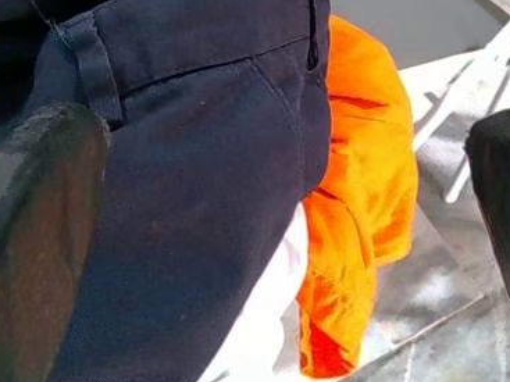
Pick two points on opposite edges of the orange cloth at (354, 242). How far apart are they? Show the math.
Real size ~ 17.2 cm
Endpoints: (339, 375), (379, 43)
Apparent size = sqrt((379 - 339)**2 + (375 - 43)**2) = 334 px
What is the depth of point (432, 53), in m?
0.663
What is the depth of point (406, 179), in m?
0.300
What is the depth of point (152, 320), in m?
0.154
